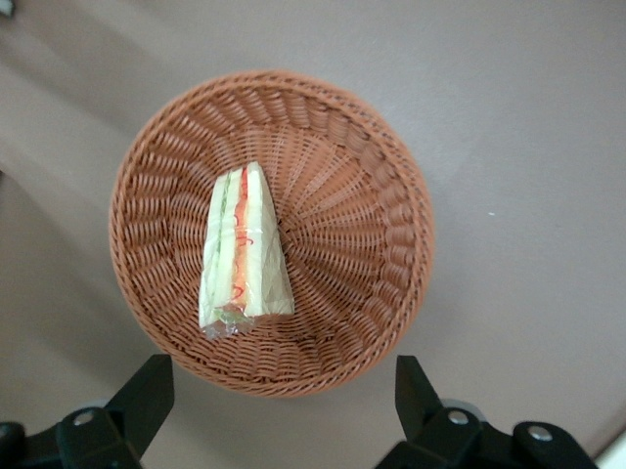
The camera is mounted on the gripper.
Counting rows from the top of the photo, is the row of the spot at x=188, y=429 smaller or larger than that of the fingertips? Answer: Larger
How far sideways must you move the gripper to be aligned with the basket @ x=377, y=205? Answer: Right 71 millimetres
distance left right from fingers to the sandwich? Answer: Left 43 millimetres
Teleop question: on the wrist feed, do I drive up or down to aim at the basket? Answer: Up
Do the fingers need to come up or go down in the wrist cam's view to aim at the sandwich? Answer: Up
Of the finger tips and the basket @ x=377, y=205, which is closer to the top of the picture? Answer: The basket @ x=377, y=205
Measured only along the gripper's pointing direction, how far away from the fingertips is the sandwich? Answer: Approx. 137 millimetres
